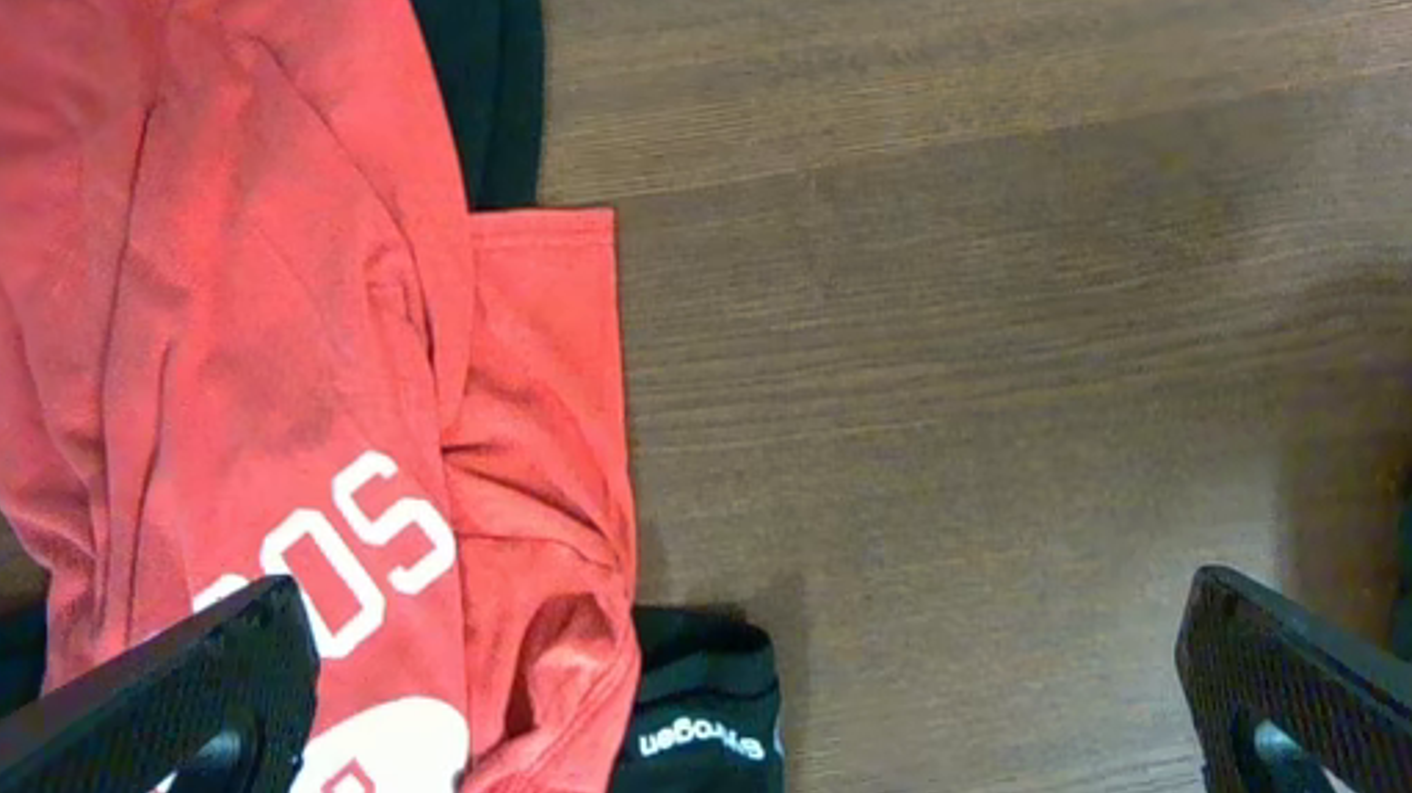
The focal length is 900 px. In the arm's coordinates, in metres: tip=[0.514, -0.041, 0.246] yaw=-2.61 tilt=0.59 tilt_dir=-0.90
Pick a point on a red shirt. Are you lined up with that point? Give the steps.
Red shirt: at (203, 274)
Going straight down, the gripper lands at: (809, 473)
Error right in the picture ≈ -0.230 m
Error up in the picture ≈ 0.073 m
Picture right, in the arm's axes = (cos(yaw), sin(yaw)) = (cos(-2.61), sin(-2.61)) = (-0.862, -0.507)
Picture up, in the arm's axes = (-sin(yaw), cos(yaw)) = (0.507, -0.862)
Move = error right × picture right + error up × picture up = -0.230 × (-0.862, -0.507) + 0.073 × (0.507, -0.862) = (0.235, 0.054) m
Target = tip + move = (0.514, -0.041) + (0.235, 0.054) = (0.749, 0.013) m
Length of the move = √(0.235² + 0.054²) = 0.241 m
Lined up (within 0.02 m)? 0.241 ≥ 0.02, so no
